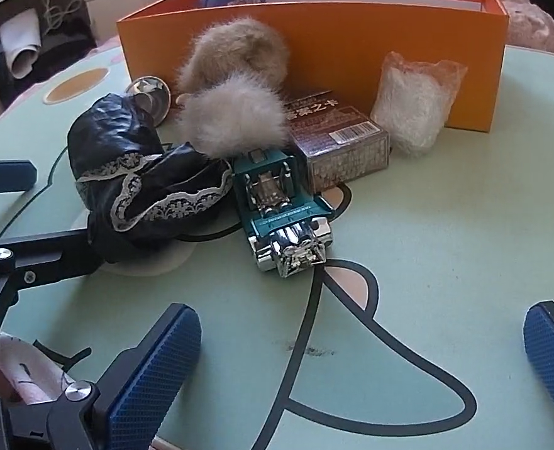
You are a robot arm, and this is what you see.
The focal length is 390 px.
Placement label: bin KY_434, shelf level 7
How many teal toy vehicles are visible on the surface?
One
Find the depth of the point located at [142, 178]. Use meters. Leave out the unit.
0.144
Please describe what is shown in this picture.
A teal and silver toy vehicle, a black item with lace trim, fluffy objects, a small box with a barcode and a clear plastic packet are gathered on a pale green surface in front of an orange box.
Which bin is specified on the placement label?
KY_434
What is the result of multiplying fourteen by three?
Forty-two
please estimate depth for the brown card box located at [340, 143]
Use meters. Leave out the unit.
0.158
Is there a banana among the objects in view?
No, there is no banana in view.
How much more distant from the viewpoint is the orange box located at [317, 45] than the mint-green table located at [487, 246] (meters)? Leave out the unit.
0.055
